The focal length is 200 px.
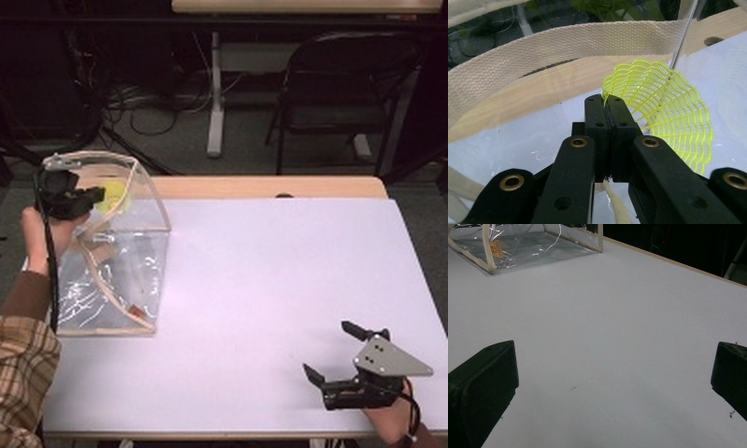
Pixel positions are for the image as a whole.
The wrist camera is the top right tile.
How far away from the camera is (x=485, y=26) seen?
1.494 metres

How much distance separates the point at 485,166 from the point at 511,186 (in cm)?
21.4

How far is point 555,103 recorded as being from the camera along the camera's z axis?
1.006 feet

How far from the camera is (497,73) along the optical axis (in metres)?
0.128

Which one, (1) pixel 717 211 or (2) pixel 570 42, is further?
(2) pixel 570 42

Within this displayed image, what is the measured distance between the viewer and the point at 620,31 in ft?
0.427

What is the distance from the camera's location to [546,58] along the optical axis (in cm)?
13.9

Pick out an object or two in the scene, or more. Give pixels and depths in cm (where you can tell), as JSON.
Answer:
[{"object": "yellow plastic shuttlecock", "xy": [666, 107]}, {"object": "webbing handle", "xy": [531, 60], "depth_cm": 13.6}]

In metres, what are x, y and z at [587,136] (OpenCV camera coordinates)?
(-0.004, 0.010, 0.081)

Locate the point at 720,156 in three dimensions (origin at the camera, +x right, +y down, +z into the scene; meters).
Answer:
(0.153, 0.055, 0.258)

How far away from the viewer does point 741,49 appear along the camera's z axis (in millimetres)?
381

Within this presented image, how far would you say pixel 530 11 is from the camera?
5.278 feet

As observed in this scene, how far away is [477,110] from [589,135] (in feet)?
0.868

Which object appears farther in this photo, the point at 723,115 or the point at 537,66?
the point at 723,115

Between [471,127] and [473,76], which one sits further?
[471,127]

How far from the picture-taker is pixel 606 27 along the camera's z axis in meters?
0.129

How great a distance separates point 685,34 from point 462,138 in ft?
0.923

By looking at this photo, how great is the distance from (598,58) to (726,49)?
234 mm
